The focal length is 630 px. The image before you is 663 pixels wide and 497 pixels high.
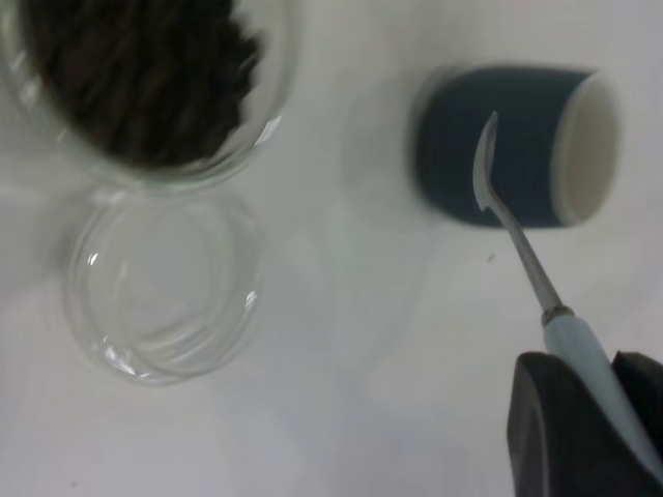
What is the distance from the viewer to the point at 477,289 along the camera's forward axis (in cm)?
45.9

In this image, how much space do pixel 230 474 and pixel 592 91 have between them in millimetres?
273

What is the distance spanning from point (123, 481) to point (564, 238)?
1.342 feet

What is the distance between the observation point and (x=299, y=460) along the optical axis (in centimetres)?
35.5

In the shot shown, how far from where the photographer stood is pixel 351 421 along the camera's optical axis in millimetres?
382

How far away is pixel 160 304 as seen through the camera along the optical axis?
0.909ft

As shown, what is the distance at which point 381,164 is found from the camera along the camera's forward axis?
36.5cm

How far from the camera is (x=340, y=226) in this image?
0.349 m

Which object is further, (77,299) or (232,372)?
(232,372)

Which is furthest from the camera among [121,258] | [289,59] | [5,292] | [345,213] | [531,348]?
[531,348]

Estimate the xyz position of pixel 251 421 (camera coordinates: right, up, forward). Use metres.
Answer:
(-0.045, -0.085, 0.326)

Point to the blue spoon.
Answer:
(538, 286)

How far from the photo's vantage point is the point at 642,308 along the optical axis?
71.7 centimetres

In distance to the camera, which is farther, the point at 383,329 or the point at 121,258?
the point at 383,329

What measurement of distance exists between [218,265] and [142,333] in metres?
0.046

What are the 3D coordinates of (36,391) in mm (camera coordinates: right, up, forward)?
(-116, -52, 246)

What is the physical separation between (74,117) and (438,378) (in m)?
0.332

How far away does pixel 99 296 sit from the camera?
25.7 cm
